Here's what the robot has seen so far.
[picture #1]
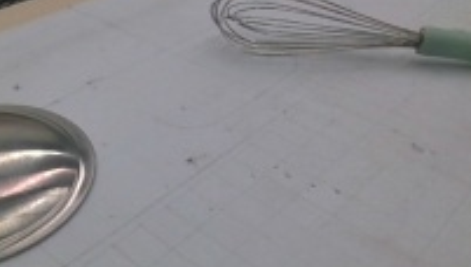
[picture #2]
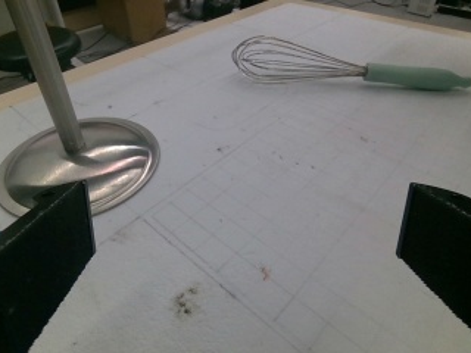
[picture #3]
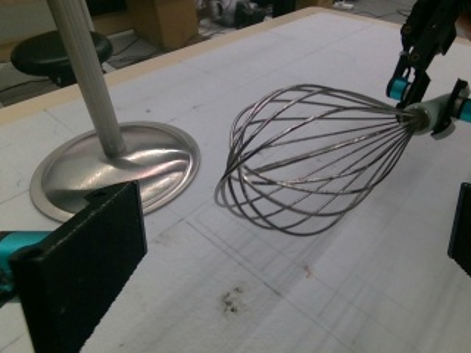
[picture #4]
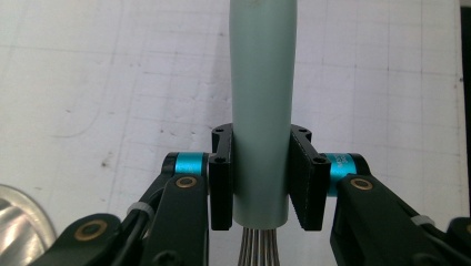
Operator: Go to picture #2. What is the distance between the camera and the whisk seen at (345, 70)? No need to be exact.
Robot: 42 centimeters
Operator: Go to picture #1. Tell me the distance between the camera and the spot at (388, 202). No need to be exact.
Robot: 30 centimeters
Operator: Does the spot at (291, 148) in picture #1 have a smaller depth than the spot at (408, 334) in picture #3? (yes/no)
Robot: no
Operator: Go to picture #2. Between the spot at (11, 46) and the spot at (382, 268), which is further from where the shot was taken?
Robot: the spot at (11, 46)
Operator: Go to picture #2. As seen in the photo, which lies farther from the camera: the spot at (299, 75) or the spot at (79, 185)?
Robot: the spot at (299, 75)
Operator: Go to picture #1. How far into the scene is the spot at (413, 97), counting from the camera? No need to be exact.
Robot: 39 centimeters
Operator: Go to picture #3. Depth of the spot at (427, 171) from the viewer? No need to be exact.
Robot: 29 centimeters
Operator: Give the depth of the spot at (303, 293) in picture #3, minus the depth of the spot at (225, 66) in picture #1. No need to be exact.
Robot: -21 centimeters
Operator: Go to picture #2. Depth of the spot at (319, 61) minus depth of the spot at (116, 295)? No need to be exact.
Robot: 27 centimeters
